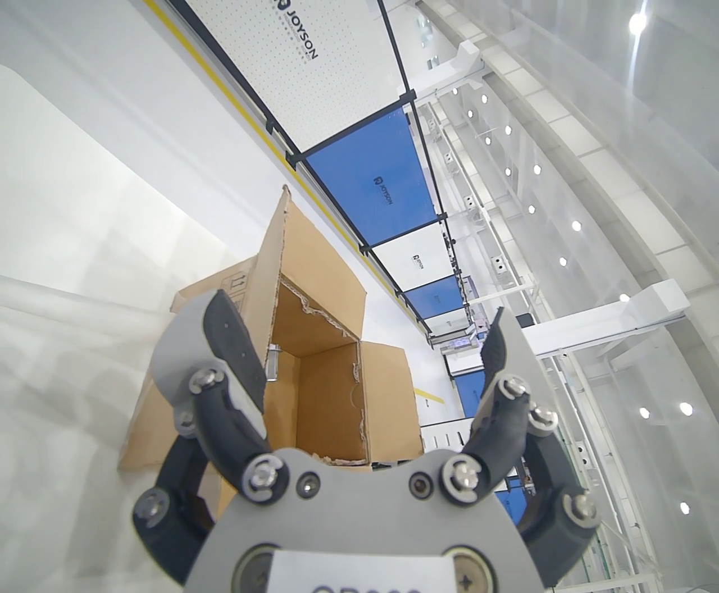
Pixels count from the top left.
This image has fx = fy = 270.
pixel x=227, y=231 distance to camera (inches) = 52.4
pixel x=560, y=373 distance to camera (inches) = 226.8
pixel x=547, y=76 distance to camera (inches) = 180.1
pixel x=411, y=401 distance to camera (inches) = 22.2
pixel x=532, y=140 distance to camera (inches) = 202.1
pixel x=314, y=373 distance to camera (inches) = 23.0
